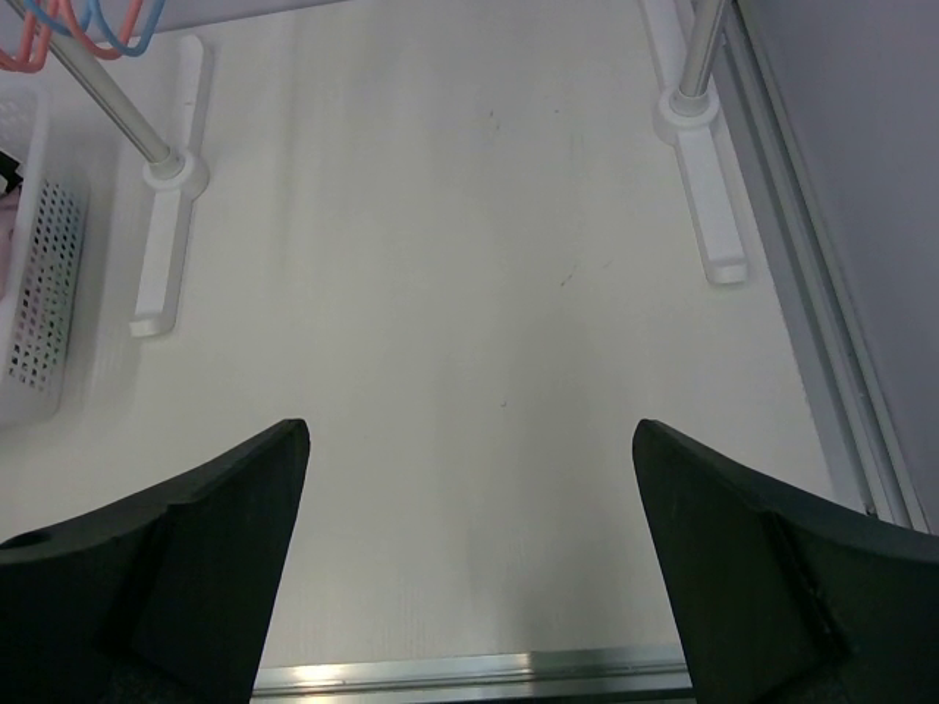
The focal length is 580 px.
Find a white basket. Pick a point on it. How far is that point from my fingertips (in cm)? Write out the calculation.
Where the fingertips would meet: at (468, 433), depth ~ 14.9 cm
White basket: at (37, 301), depth ~ 49.4 cm
Forward = object depth - fingertip depth = 49.4 - 14.9 = 34.5 cm
Right of the fingertips ~ -38.0 cm
Down from the fingertips ~ -6.9 cm
Distance = sqrt(forward**2 + right**2 + down**2) = sqrt(34.5**2 + (-38.0)**2 + (-6.9)**2) = 51.8 cm
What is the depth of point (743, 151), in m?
0.554
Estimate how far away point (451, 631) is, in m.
0.423
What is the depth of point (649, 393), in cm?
46.9
